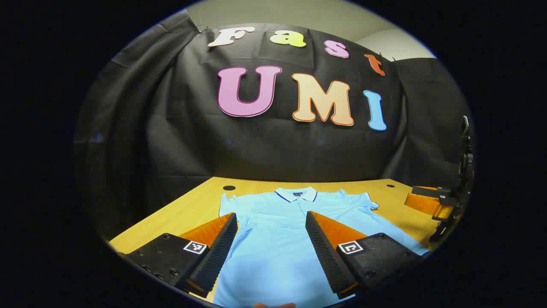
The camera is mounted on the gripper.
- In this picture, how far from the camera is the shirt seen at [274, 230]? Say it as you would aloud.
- Twenty-six centimetres.
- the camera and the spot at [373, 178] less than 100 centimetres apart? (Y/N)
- Y.
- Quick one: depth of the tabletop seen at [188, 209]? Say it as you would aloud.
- Thirty centimetres.
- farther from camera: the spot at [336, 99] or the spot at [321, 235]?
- The spot at [336, 99].
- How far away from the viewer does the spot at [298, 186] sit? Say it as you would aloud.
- Sixty-two centimetres.
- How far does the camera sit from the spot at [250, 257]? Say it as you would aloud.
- Seventeen centimetres.
